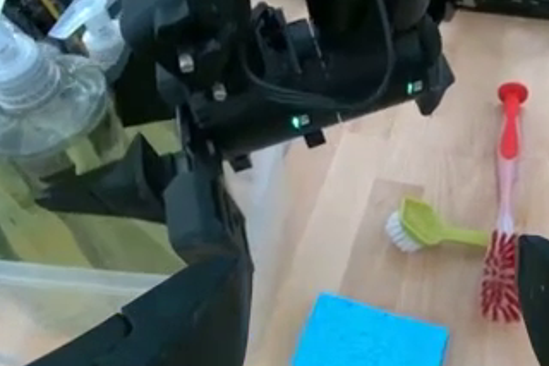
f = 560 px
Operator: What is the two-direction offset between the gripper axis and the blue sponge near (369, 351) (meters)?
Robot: Right 0.020 meters, down 0.215 meters.
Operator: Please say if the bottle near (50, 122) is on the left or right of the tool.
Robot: Left.
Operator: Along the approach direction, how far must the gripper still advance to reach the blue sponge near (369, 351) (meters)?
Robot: 0.238 meters.
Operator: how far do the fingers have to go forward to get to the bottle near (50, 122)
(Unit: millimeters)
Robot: 162 millimeters.
